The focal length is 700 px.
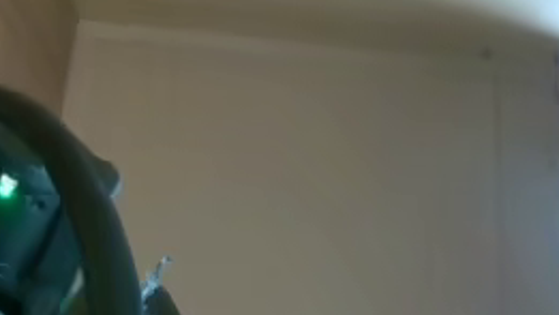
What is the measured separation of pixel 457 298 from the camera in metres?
1.02

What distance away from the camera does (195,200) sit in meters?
1.03

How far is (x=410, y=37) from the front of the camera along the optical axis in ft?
3.53

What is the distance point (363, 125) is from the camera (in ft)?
3.47

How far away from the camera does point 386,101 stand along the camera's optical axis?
3.501 feet

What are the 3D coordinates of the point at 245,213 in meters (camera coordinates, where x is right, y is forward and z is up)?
(-0.054, 1.025, -0.078)

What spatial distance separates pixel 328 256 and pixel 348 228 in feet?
0.15

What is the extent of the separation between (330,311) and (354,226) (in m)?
0.12

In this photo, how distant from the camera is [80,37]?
1.07 m

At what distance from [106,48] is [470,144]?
0.56 metres

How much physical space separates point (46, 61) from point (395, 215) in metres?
0.53

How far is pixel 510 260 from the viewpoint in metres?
1.04

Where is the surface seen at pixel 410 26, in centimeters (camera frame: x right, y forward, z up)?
(18.1, 104.1, 19.0)

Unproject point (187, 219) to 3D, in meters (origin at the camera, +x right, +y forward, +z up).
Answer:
(-0.136, 1.020, -0.089)

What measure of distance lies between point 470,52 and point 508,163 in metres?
0.17

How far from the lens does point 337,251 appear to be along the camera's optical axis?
1.02 meters

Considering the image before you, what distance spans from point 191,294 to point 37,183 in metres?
0.76

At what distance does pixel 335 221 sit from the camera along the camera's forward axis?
1029 millimetres
